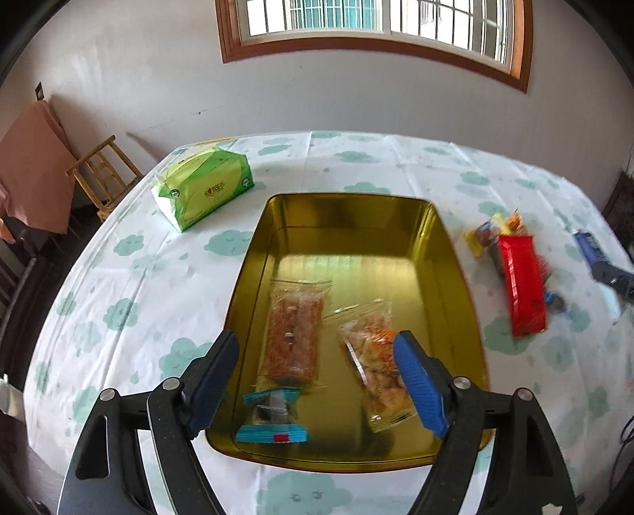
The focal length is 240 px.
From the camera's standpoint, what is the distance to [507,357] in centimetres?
16.6

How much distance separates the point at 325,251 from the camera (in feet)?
0.840

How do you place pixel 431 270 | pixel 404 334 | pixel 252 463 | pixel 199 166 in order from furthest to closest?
pixel 199 166 > pixel 431 270 > pixel 252 463 > pixel 404 334

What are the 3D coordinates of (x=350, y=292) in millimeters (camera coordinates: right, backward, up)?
(31, -223, -21)

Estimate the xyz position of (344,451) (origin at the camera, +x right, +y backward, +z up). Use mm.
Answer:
(20, -136, -128)

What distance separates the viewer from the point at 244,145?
47.0 cm

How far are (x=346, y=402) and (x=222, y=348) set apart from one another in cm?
11.2

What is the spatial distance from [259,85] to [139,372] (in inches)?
47.41

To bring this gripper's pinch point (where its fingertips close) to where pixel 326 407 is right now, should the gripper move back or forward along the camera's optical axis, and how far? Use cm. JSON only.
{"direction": "forward", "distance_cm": 2.8}

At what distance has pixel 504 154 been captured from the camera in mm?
957

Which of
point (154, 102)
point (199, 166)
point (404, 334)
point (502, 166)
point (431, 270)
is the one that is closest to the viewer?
point (404, 334)

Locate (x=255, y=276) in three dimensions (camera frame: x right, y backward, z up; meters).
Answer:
(-0.052, -0.209, -0.007)

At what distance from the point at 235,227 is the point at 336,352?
196 mm

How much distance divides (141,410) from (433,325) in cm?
21.5

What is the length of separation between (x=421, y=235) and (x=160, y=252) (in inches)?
12.70

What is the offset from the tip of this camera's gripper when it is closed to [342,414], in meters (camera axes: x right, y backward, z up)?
(0.020, -0.024, -0.071)

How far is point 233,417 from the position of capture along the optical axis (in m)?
0.148

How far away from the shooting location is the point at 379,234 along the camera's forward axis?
268mm

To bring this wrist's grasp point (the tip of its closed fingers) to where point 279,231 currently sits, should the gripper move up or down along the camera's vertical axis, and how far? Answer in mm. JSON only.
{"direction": "up", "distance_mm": 76}

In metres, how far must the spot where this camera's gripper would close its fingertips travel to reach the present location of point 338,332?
0.072

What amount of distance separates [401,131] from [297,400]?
4.002 ft

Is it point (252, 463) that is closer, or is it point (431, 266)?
point (252, 463)

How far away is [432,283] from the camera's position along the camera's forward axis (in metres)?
0.224

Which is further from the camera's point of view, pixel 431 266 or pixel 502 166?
pixel 502 166

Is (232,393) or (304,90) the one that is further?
(304,90)

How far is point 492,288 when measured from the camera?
21.6 cm

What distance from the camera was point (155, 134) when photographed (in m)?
1.062
